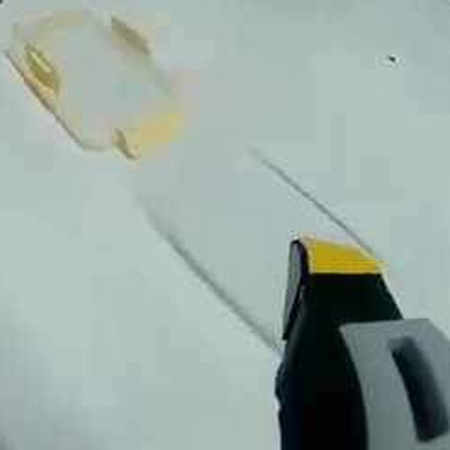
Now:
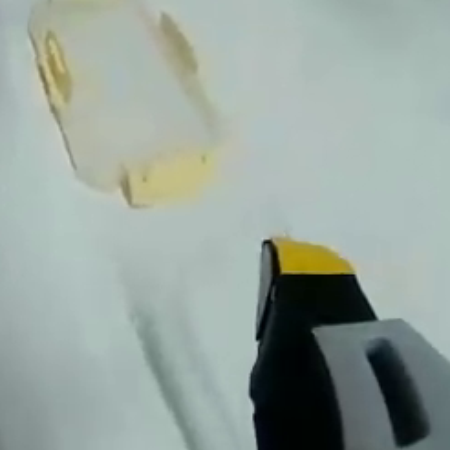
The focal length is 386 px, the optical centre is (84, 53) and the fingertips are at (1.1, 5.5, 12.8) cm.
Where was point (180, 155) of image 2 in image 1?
[156, 115]
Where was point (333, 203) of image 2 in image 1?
[292, 129]
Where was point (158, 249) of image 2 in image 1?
[160, 183]
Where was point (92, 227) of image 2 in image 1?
[104, 179]
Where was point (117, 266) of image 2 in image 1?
[133, 201]
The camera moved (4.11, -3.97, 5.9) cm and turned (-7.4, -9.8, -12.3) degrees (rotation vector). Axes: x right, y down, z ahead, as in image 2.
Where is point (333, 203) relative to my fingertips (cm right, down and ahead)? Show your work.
Same point in image 1: (292, 129)
Lens distortion: too large to triangulate
Estimated depth ≈ 22.0 cm
Right of the camera ≈ 18.0 cm
Down from the camera ≈ 10.8 cm
Offset = (right, down, depth) − fingertips = (18.0, 10.8, 22.0) − (1.1, 5.5, 12.8) = (16.9, 5.3, 9.2) cm
If I closed now, would that point be between the fingertips? no
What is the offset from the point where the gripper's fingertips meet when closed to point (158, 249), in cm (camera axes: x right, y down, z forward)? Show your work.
Same point in image 1: (160, 183)
Lens distortion: too large to triangulate
Estimated depth ≈ 19.8 cm
Right of the camera ≈ 4.2 cm
Down from the camera ≈ 11.2 cm
Offset = (right, down, depth) − fingertips = (4.2, 11.2, 19.8) − (1.1, 5.5, 12.8) = (3.1, 5.7, 7.0) cm
If I closed now, would that point be between the fingertips? no
